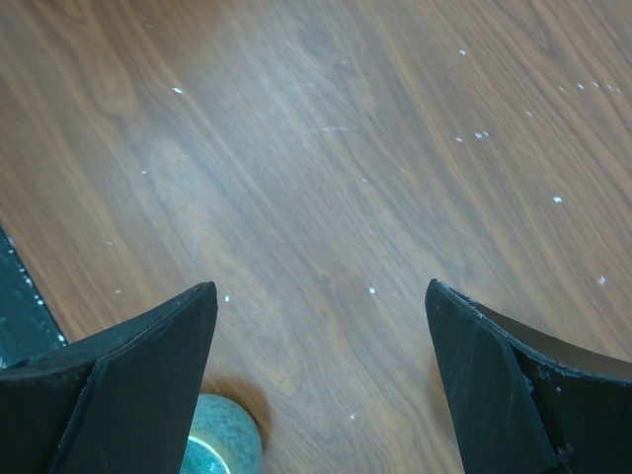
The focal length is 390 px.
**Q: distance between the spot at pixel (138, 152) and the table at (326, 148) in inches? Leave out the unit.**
7.4

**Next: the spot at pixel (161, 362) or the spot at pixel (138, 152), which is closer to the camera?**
spot at pixel (161, 362)

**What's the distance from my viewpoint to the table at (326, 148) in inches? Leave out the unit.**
14.8

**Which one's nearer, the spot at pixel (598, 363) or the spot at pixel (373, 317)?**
spot at pixel (598, 363)

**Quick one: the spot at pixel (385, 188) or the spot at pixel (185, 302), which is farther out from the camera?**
spot at pixel (385, 188)

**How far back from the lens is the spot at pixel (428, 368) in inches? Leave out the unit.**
14.4

